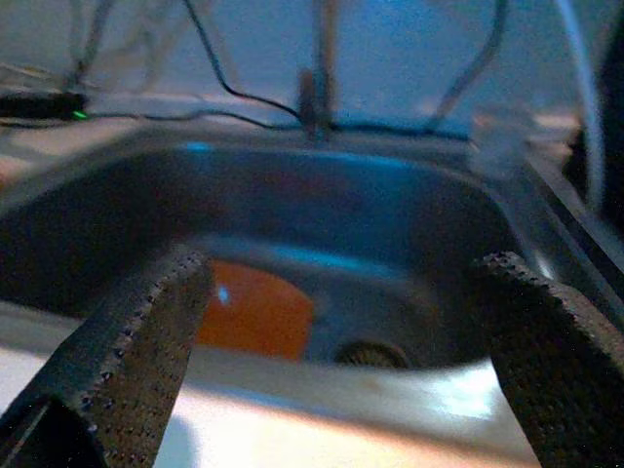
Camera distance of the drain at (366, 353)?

The drain at (366, 353) appears at a camera distance of 46.2 centimeters.

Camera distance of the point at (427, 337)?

The point at (427, 337) appears at a camera distance of 46.6 centimeters.

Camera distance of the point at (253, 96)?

The point at (253, 96) appears at a camera distance of 58.9 centimeters.

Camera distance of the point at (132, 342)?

The point at (132, 342) appears at a camera distance of 6.3 centimeters.

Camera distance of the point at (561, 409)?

The point at (561, 409) appears at a camera distance of 7.0 centimeters.

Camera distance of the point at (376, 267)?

The point at (376, 267) appears at a camera distance of 55.4 centimeters.

